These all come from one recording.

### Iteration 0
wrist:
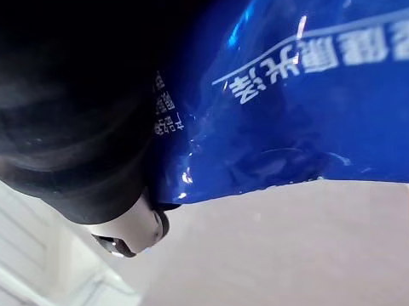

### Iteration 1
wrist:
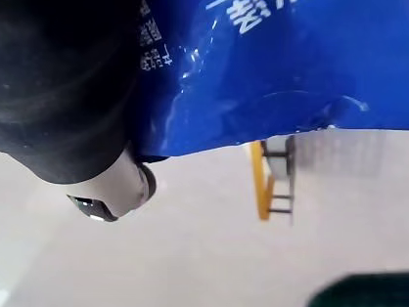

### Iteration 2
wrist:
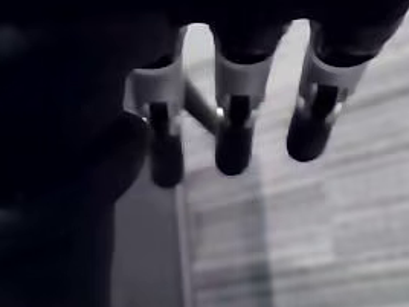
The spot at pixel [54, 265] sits 5.9cm from the camera.
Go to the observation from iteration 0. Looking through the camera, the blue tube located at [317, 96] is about 5.8cm away.
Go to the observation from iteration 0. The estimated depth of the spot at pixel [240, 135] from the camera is 6.6cm.
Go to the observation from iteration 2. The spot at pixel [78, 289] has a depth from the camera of 6.3cm.
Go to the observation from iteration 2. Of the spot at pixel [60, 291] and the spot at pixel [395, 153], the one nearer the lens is the spot at pixel [60, 291].
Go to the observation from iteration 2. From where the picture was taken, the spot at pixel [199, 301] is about 70.9cm away.
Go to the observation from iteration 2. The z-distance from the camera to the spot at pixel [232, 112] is 15.0cm.
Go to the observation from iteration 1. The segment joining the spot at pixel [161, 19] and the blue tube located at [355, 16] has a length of 3.9cm.
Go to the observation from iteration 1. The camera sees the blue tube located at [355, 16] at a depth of 5.7cm.
